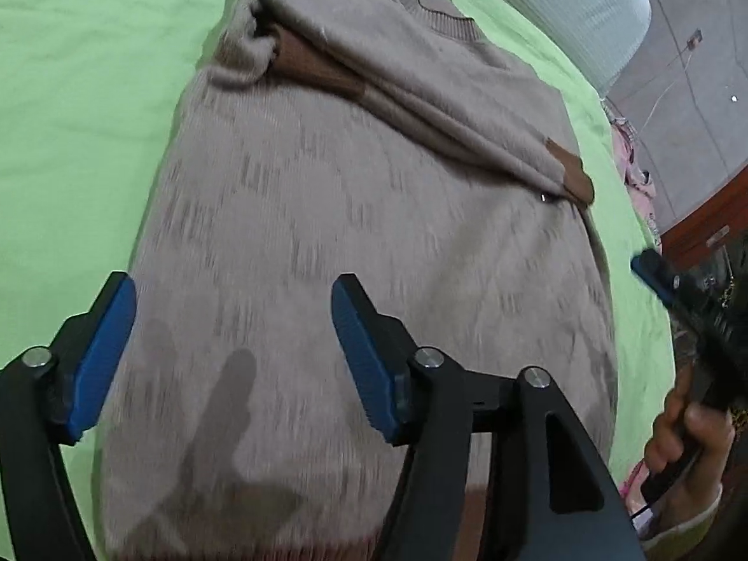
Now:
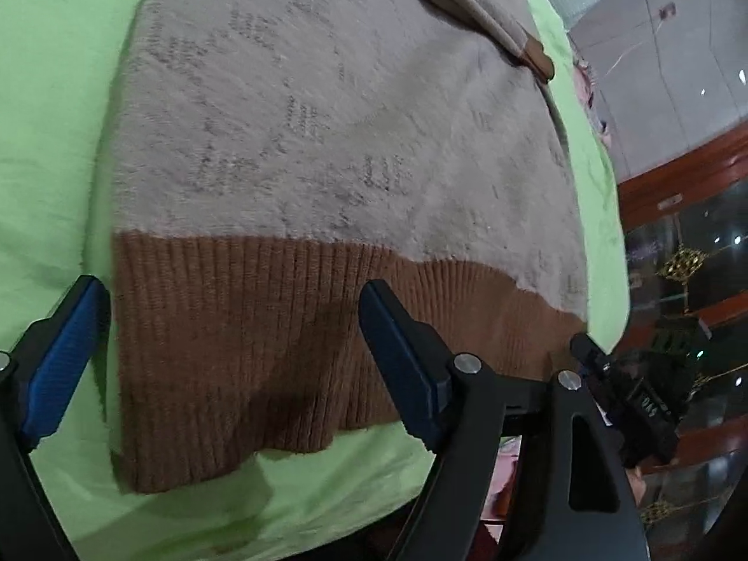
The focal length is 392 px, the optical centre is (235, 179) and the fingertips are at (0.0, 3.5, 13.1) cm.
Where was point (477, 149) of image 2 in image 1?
[501, 343]
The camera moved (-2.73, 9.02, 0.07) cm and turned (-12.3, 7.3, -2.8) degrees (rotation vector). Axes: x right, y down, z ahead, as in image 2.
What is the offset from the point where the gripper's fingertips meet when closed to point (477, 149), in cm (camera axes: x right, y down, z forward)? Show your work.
In image 1: (501, 343)
Lens distortion: too large to triangulate
Depth ≈ 21.9 cm
Right of the camera ≈ 15.8 cm
Down from the camera ≈ -1.9 cm
From the fingertips = (right, down, depth) − fingertips = (15.8, -1.9, 21.9) − (0.0, 3.5, 13.1) = (15.8, -5.4, 8.8) cm
Between the fingers? no
